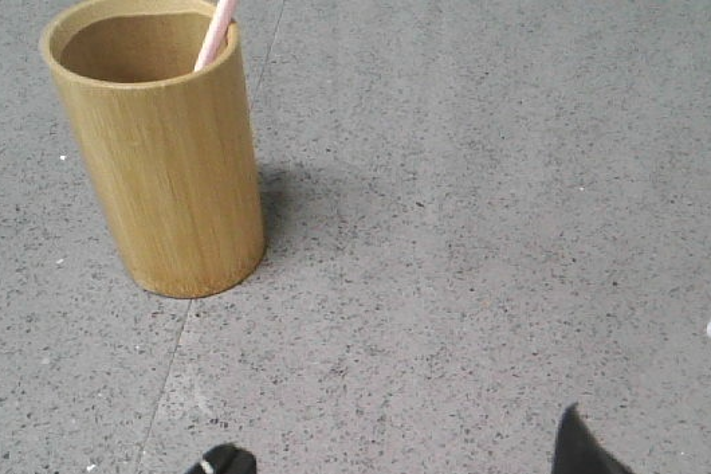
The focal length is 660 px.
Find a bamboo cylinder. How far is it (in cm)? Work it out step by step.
Pixel: (160, 128)
Edges: (83, 156), (251, 134)
Span in pixels = √((251 - 83)² + (156 - 134)²) = 169 px
Real span ≈ 7.5 cm
Depth = focal length · real span / span in pixels = 660 · 7.5 / 169 = 29.3 cm
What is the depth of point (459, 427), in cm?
31.9
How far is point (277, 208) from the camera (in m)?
0.41
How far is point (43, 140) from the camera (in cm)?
44.4
